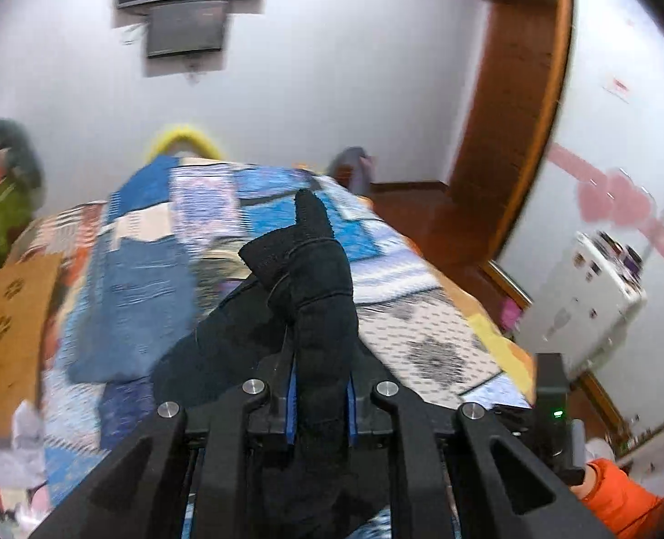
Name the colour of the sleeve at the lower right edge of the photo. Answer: Orange
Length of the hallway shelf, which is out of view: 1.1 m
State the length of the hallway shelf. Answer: 1.1 m
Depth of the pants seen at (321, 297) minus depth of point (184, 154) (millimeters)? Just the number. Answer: -1154
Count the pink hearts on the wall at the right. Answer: Two
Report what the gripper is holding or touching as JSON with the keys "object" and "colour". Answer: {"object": "garment", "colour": "black"}
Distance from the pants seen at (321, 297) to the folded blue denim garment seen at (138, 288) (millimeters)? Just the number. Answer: 477
